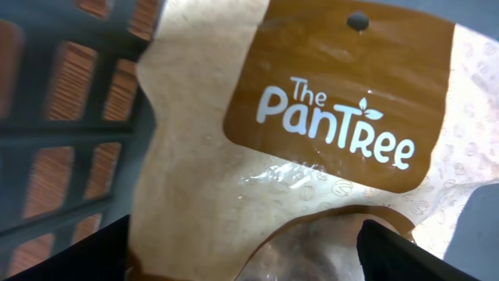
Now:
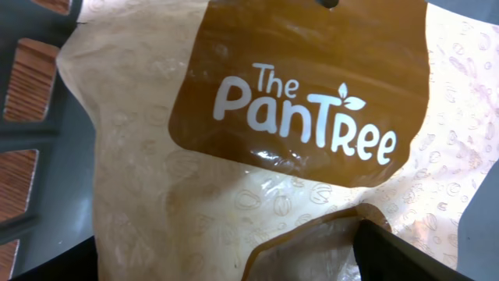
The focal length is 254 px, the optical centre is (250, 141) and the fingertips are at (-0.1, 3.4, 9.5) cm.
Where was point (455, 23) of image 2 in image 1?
[482, 44]
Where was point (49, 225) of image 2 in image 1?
[121, 203]
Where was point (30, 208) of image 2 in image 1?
[110, 189]
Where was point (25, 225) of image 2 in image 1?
[103, 203]
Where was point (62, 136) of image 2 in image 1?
[136, 134]
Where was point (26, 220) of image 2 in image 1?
[105, 199]
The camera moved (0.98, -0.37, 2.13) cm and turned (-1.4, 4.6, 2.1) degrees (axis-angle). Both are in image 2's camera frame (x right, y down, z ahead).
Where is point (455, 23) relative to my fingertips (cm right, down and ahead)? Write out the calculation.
Match in image 1: (482, 44)
Lens distortion: small
Corrected for the turn = (482, 44) rotated by (1.4, -4.6, -2.1) degrees = (446, 36)
Shift in y = 36 - 23 = 13 px
Pixels from centre = 36 - 141 = -105 px
Depth = (focal length · move down - pixels from centre · move ahead) / shift = (254 · (-0.37) - (-105) · 2.13) / 13 = (-93.98 - (-223.65)) / 13 = 129.67 / 13 = 10.0 cm
Right of the camera = (x - centre x) · depth / focal length = (455 - 250) · 10.0 / 254 = 8.1 cm
Down from the camera = (y - centre y) · depth / focal length = (23 - 141) · 10.0 / 254 = -4.6 cm
Offset = (right, down, depth) - fingertips = (8.1, -4.6, 10.0) - (-0.1, 3.4, 9.5) = (8.2, -8.0, 0.5) cm
Would closing now pinch that exact spot? no
